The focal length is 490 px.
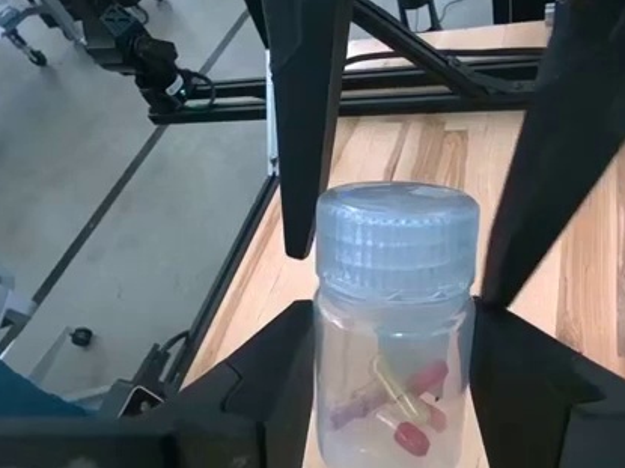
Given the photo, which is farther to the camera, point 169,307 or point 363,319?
point 169,307

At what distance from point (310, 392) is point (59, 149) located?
9.964 feet

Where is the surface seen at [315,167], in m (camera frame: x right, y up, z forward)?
(0.001, 0.014, 0.100)

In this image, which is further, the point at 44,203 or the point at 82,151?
the point at 82,151

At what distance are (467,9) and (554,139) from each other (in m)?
2.441

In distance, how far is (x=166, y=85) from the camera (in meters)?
0.743

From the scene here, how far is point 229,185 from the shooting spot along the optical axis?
2070mm

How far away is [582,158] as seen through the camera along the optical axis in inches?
3.40

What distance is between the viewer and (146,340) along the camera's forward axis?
1.671m

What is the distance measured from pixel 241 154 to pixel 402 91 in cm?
161.2

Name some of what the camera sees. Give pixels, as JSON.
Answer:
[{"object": "clear bottle", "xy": [393, 370]}]

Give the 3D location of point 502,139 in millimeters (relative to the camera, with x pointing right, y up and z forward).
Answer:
(215, 107, 539)

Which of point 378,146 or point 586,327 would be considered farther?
point 378,146

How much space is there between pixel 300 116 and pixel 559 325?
370 millimetres

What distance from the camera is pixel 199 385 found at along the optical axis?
0.067 meters

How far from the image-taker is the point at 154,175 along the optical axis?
7.533 feet

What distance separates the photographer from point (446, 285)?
0.285ft

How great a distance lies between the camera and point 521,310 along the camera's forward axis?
1.332 ft
